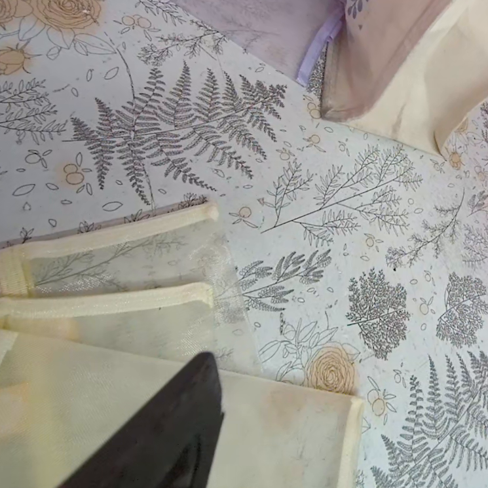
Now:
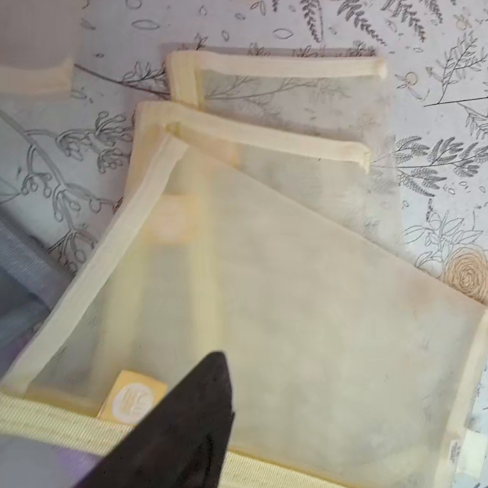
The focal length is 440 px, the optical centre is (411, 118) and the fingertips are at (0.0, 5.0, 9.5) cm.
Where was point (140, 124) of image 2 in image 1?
out of view
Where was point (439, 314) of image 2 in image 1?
[310, 419]
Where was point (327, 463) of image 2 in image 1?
out of view
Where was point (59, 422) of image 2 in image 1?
out of view
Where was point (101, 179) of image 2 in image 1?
out of view
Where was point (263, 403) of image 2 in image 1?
out of view
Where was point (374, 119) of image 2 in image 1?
[214, 257]
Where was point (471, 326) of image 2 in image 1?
[342, 420]
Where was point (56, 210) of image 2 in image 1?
out of view
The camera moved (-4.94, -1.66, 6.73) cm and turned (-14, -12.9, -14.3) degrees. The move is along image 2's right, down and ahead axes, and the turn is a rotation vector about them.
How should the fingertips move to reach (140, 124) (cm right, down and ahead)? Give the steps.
Match in image 1: out of view, so can't triangulate
Estimated depth ≈ 20.7 cm
Right of the camera = (x - centre x) × depth / focal length = (140 - 411) × 20.7 / 440 = -12.7 cm
Down from the camera = (y - centre y) × depth / focal length = (124 - 118) × 20.7 / 440 = 0.3 cm
Offset = (right, down, depth) - fingertips = (-12.7, 0.3, 20.7) - (0.0, 5.0, 9.5) = (-12.7, -4.7, 11.2) cm
Would closing now pinch that exact spot? no
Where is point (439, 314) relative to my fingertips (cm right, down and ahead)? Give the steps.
Match in image 1: (310, 419)
Lens distortion: small
Without the rotation = (310, 419) rotated by (14, 12.9, 14.3) degrees = (368, 258)
Parallax in x = 368 - 439 = -71 px
Pixels from centre = 368 - 411 = -43 px
Depth = (focal length × move right - pixels from centre × move ahead) / parallax = (440 × (-4.94) - (-43) × 6.73) / (-71) = (-2173.6 - (-289.39)) / (-71) = -1884.21 / (-71) = 26.5 cm
Right of the camera ≈ 1.7 cm
Down from the camera ≈ 11.1 cm
Offset = (right, down, depth) - fingertips = (1.7, 11.1, 26.5) - (0.0, 5.0, 9.5) = (1.7, 6.1, 17.0) cm
Would closing now pinch that exact spot? no
